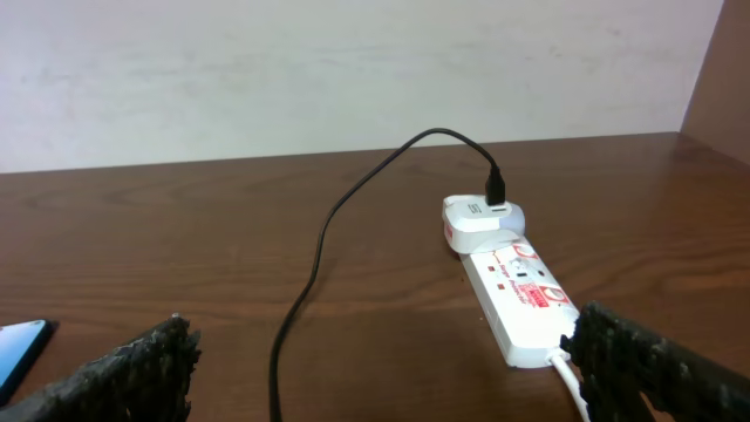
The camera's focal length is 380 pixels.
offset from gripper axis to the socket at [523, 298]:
12 cm right and 11 cm down
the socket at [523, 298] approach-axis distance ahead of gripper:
17 cm
